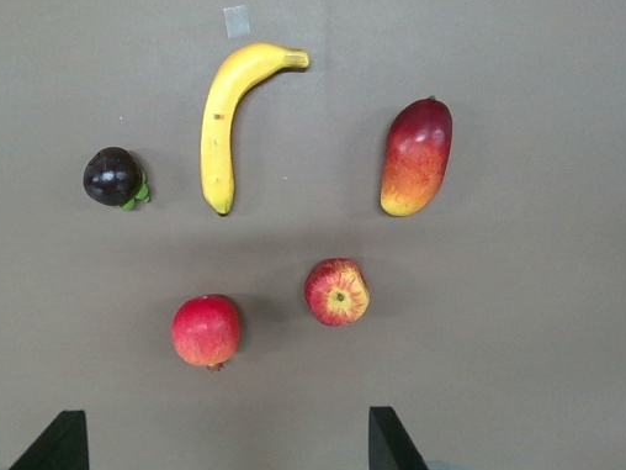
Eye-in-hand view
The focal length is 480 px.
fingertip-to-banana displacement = 0.002 m to the right, 0.209 m up, 0.331 m forward
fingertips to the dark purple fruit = 0.377 m
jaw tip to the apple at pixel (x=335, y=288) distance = 0.343 m
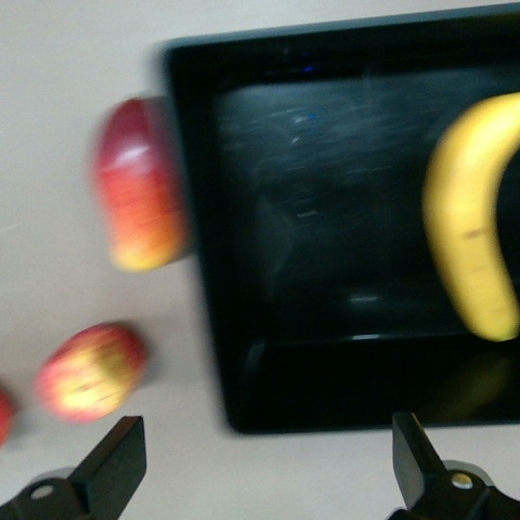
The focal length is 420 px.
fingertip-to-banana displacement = 0.126 m to the right, 0.126 m up, 0.122 m forward
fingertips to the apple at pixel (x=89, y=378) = 0.215 m
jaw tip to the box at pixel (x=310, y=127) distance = 0.216 m
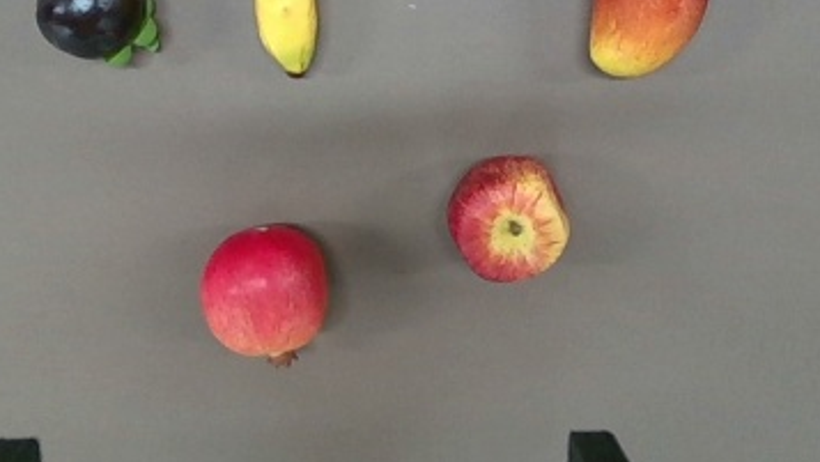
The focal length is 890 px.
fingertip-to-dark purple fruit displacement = 0.142 m to the left, 0.093 m up, 0.337 m forward
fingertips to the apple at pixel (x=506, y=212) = 0.344 m
